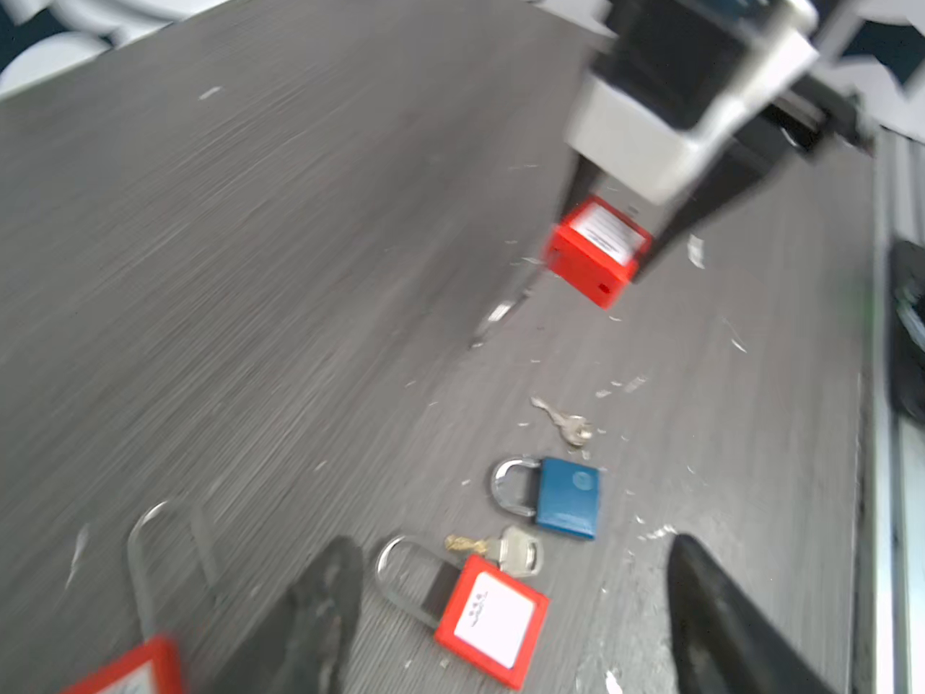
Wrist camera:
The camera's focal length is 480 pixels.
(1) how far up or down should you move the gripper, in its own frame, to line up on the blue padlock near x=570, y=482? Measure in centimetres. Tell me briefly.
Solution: Shift 13.2 centimeters down.
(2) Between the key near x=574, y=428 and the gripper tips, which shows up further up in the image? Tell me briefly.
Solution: In the image, the key near x=574, y=428 appears further up.
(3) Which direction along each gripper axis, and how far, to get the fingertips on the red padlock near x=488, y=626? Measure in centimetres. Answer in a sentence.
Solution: You'd move 0.8 centimeters to the left, 15.0 centimeters down and 7.8 centimeters forward.
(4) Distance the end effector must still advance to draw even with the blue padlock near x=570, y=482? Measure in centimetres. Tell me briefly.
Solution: 14.4 centimeters in the pointing direction.
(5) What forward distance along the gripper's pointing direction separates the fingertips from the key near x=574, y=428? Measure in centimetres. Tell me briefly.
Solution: 18.3 centimeters in the pointing direction.
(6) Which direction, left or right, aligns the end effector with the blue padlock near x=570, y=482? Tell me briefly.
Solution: Easy: right.
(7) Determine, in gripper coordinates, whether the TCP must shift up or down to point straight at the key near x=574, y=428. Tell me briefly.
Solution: Move the gripper down.
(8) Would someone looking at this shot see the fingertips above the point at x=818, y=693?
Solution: Yes.
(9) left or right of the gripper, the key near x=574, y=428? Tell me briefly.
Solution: Looks like right.
